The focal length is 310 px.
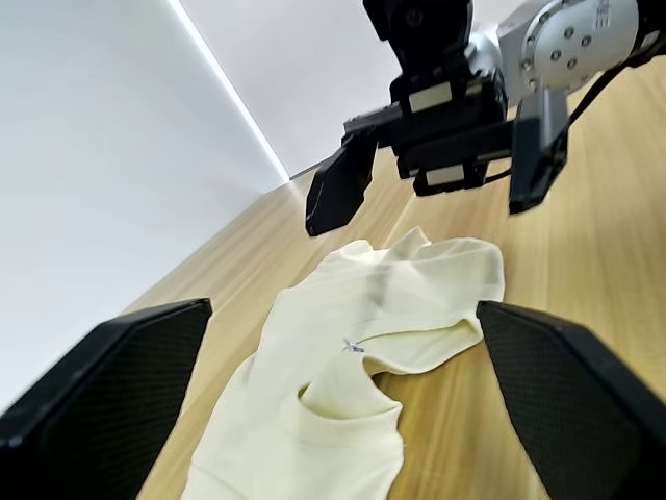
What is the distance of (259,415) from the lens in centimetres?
22.4

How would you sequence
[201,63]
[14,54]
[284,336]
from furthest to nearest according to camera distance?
[201,63] > [14,54] > [284,336]

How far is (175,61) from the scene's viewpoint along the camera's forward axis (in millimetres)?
824

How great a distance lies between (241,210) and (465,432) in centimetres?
89.8

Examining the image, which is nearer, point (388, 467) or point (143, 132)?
point (388, 467)

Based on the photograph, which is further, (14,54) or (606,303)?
(14,54)

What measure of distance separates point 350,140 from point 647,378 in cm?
18.6

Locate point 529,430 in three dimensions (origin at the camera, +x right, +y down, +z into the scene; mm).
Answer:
(44, 36, 73)

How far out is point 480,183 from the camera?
173 millimetres

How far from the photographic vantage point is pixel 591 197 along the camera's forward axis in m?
0.247

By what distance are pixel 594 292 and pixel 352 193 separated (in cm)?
15.3

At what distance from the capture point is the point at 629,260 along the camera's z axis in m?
0.188

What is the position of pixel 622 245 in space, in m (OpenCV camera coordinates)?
(0.180, -0.018, 0.198)

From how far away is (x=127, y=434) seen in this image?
62 mm

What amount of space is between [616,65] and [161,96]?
0.914 metres

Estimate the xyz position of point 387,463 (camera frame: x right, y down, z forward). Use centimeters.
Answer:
(2.6, 9.8, 16.3)

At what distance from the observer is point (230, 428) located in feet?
0.753

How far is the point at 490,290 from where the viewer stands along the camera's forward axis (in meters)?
0.215

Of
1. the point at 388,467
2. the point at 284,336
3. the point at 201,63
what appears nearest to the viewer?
the point at 388,467

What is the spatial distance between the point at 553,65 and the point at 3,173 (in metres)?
0.821

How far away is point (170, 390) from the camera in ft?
0.253

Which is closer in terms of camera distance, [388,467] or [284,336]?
[388,467]

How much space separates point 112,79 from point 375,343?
2.852 feet
